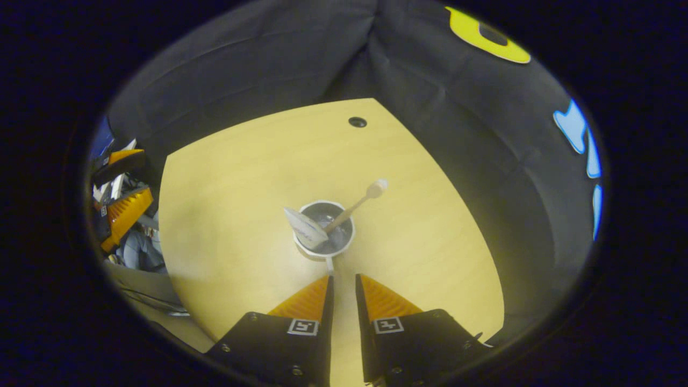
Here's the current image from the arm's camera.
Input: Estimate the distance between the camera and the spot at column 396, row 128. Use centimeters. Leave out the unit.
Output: 48.3
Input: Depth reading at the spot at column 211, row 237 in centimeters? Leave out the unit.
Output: 27.7
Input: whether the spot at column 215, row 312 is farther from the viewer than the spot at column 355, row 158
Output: No.
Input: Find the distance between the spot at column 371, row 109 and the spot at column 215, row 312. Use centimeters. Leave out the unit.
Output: 78.0
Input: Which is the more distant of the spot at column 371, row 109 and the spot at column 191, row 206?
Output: spot at column 371, row 109
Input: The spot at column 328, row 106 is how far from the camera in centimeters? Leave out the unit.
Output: 50.5
